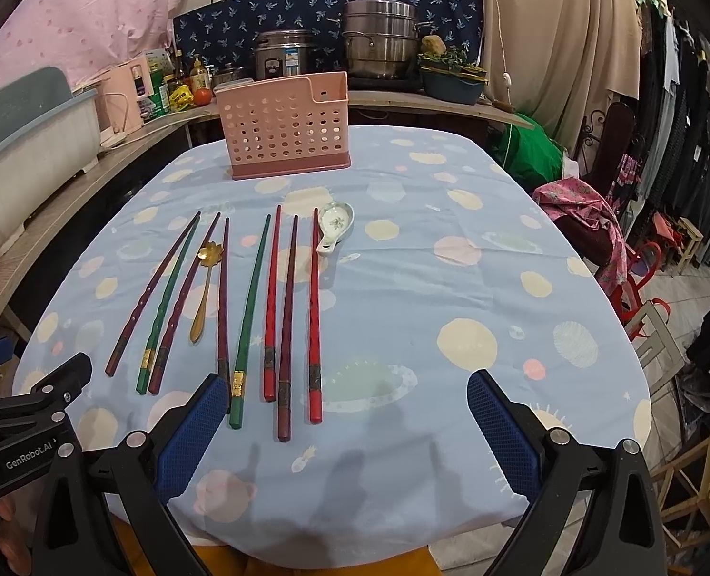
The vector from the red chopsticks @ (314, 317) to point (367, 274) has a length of 0.064m.
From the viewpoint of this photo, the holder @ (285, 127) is 0.362m away.
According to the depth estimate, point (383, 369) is 0.194m from the camera.
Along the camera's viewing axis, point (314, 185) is 0.376m out.
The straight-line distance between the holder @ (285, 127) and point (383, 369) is 0.348m.
